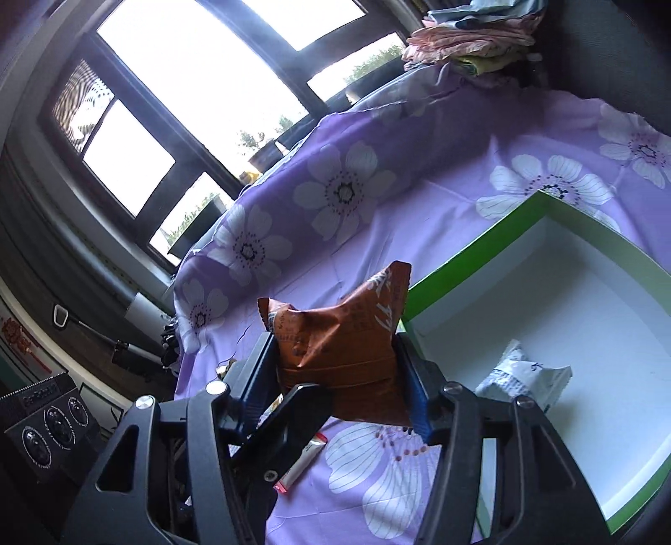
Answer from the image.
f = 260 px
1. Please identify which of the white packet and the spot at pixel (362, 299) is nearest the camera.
The spot at pixel (362, 299).
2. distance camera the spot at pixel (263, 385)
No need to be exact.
3 inches.
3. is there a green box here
Yes.
